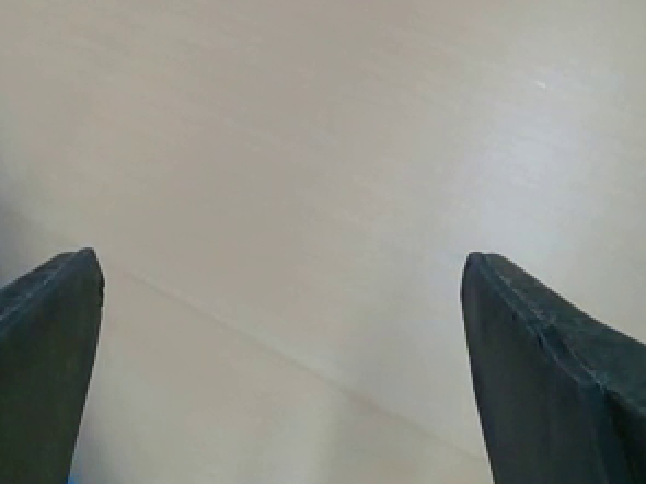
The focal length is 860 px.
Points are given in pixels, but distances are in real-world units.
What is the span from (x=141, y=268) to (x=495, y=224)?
0.136 m

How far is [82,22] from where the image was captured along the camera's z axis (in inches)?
14.52

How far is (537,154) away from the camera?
0.319m

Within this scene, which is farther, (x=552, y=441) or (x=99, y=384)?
(x=99, y=384)

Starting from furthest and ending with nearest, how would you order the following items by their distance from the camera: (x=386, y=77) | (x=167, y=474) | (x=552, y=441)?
1. (x=386, y=77)
2. (x=167, y=474)
3. (x=552, y=441)

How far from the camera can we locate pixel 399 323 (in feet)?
1.019

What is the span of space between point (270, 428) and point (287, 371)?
0.021 metres

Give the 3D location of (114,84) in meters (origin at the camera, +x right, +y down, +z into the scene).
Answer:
(-0.088, -0.067, 0.357)

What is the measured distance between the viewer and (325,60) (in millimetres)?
344

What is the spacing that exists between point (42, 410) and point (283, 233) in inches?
8.31

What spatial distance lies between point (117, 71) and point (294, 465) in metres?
0.177

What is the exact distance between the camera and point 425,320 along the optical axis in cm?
30.9

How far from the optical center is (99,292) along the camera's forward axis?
0.153m

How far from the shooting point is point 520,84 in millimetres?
328

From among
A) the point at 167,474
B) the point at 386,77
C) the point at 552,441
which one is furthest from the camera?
the point at 386,77

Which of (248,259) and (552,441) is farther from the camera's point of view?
(248,259)

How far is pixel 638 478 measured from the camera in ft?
0.241

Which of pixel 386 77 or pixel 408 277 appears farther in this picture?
pixel 386 77

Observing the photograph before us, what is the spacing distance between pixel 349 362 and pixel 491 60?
0.424 ft

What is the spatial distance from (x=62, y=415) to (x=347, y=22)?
252 mm

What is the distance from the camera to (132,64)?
359 millimetres

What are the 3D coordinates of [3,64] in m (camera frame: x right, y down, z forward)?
(-0.141, -0.078, 0.370)

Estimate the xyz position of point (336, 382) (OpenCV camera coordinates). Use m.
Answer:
(0.005, 0.049, 0.309)
